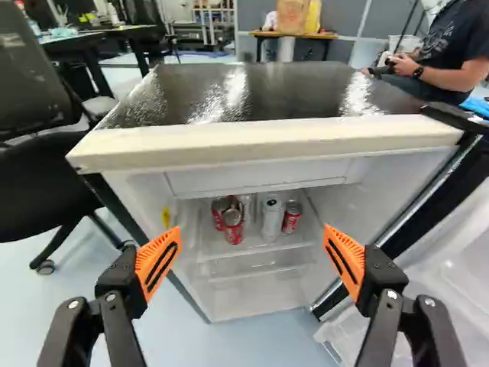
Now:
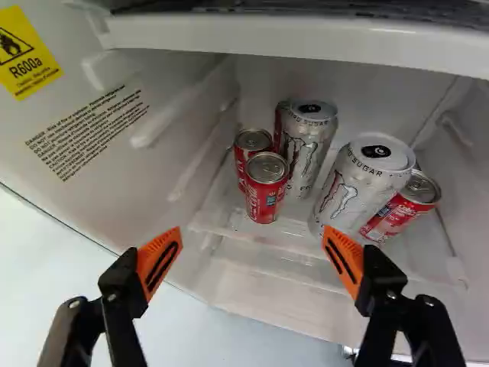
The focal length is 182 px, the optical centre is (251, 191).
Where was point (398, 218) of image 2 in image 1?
[292, 221]
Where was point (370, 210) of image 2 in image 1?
[278, 222]
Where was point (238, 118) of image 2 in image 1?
hidden
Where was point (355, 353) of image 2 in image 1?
[314, 307]
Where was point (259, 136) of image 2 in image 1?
[222, 201]
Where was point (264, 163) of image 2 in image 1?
[230, 215]
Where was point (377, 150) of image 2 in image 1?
[272, 201]
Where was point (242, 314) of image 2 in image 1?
[237, 316]
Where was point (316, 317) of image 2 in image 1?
[285, 295]
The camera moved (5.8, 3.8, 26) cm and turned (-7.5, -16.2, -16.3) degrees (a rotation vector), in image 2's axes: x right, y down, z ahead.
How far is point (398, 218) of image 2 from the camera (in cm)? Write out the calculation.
In image 1: (292, 221)
Lens distortion: small
Corrected for the turn = (292, 221) rotated by (7.5, 16.2, 16.3) degrees = (341, 218)
Parallax in x = 341 − 398 = -57 px
Pixels from centre = 341 − 251 = 90 px
Depth = (focal length × move right − pixels from centre × move ahead) ÷ parallax = (182 × 5.8 − 90 × 26) ÷ (-57) = (1055.6 − 2340) ÷ (-57) = -1284.4 ÷ (-57) = 22.5 cm
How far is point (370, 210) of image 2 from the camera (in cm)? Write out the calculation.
In image 1: (278, 222)
Lens distortion: small
Corrected for the turn = (278, 222) rotated by (7.5, 16.2, 16.3) degrees = (325, 214)
Parallax in x = 325 − 370 = -45 px
Pixels from centre = 325 − 251 = 74 px
Depth = (focal length × move right − pixels from centre × move ahead) ÷ parallax = (182 × 5.8 − 74 × 26) ÷ (-45) = (1055.6 − 1924) ÷ (-45) = -868.4 ÷ (-45) = 19.3 cm
